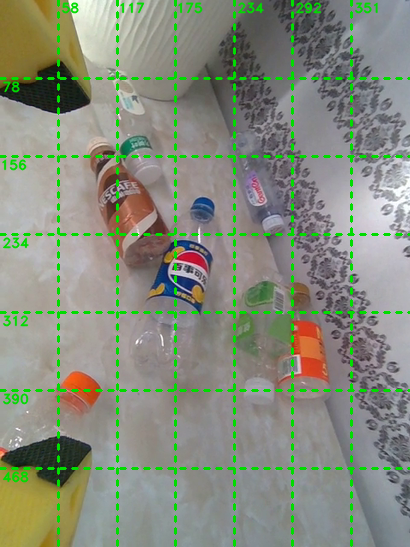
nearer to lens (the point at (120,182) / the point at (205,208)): point at (120,182)
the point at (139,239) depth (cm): 33.2
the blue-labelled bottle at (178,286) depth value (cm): 33.1
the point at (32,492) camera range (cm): 7.2
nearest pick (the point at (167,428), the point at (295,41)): point at (167,428)
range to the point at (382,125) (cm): 42.2
